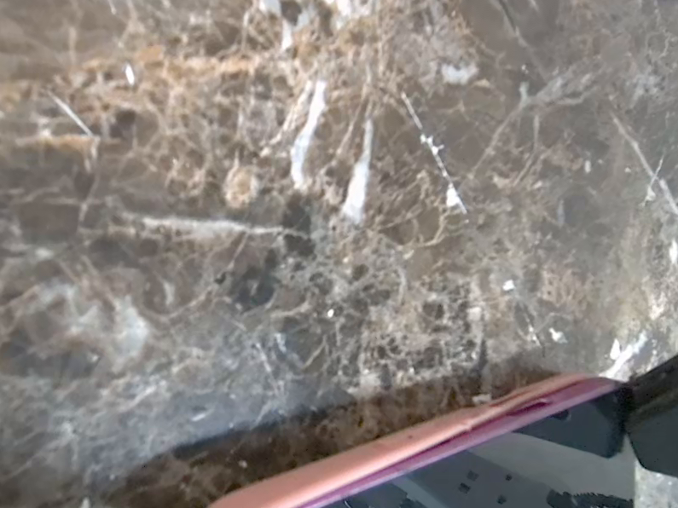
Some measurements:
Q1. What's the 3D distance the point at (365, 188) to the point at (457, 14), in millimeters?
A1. 61

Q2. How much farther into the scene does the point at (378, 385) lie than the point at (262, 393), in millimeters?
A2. 22

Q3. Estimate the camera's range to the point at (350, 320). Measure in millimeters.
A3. 129

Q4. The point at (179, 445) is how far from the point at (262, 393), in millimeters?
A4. 20

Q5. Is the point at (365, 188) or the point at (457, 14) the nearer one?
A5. point at (365, 188)

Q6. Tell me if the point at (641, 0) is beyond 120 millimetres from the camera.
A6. yes

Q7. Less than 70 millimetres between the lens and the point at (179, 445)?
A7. no

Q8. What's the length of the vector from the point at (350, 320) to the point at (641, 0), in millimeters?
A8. 193

